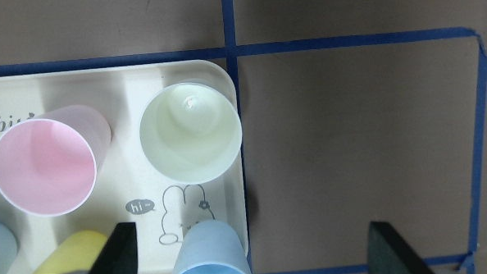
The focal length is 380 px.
[request] After the gripper moves 10 inches in its pointing direction, are the fingertips beyond the point level with the yellow cup seen at (x=78, y=253)? Answer yes or no.
[reply] yes
[request] Which way do we move the yellow cup seen at (x=78, y=253) to line it up with the gripper, right or left in the photo?
[reply] right
[request] Is the end effector offset to the right relative to the tray seen at (x=130, y=193)? Answer yes or no.
[reply] yes
[request] Does forward motion of 20 inches put the gripper's fingertips on the near side of the point level with the tray seen at (x=130, y=193)? Answer yes or no.
[reply] no
